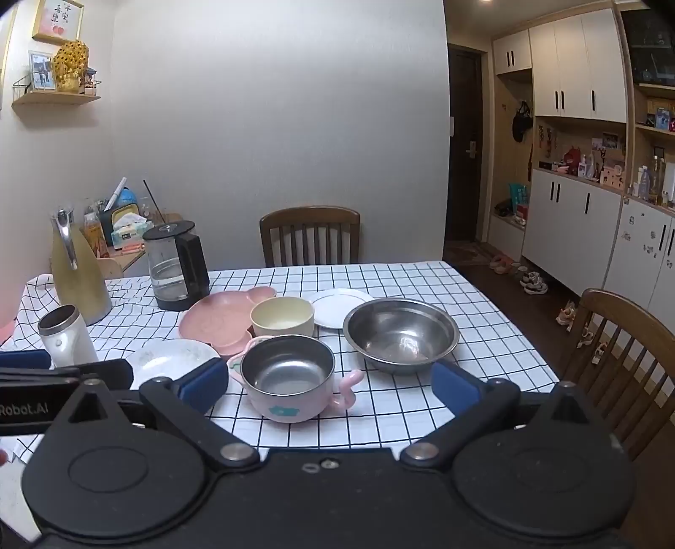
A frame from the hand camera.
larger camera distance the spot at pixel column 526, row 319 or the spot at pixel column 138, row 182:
spot at pixel column 526, row 319
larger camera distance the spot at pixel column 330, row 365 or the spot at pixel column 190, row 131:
spot at pixel column 190, row 131
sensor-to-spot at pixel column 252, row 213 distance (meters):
1.39
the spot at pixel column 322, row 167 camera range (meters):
1.33
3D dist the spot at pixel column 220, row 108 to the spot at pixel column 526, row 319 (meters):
2.22
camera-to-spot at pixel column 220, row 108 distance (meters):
1.17
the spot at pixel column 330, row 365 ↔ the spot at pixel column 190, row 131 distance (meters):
1.30
